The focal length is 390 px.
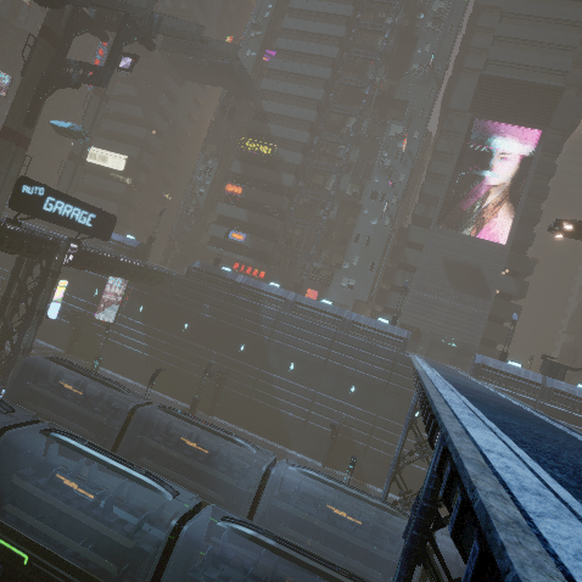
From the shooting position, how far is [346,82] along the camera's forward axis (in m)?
51.2

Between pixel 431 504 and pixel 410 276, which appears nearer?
pixel 431 504

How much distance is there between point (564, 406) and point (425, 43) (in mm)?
47199

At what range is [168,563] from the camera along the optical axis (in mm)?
13213

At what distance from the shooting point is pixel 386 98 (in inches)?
2034

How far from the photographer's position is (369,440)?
34922mm

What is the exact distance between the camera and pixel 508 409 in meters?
10.7

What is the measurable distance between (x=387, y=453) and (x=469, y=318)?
19.1 m

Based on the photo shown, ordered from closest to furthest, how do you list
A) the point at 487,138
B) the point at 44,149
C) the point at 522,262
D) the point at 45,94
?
the point at 45,94 → the point at 522,262 → the point at 487,138 → the point at 44,149

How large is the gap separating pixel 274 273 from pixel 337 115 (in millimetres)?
23324

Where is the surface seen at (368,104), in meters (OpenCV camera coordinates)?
(10.89, -25.97, 53.68)

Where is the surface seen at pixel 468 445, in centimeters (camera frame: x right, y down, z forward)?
(199, 172, 420)

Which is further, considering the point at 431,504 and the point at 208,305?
the point at 208,305

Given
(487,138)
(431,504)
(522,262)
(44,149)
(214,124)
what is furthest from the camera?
(44,149)

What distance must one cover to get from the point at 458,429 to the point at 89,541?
56.9ft

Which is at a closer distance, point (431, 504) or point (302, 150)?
point (431, 504)

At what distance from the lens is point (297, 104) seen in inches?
2043

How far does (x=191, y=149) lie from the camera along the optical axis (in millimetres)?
70666

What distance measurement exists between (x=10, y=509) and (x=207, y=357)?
81.7 feet

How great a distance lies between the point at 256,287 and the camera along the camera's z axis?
40.0 metres

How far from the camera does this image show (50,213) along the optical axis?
25.6 metres

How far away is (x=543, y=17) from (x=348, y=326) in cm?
4222

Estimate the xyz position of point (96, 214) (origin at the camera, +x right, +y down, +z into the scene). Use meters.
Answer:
(-13.62, -5.37, 28.76)
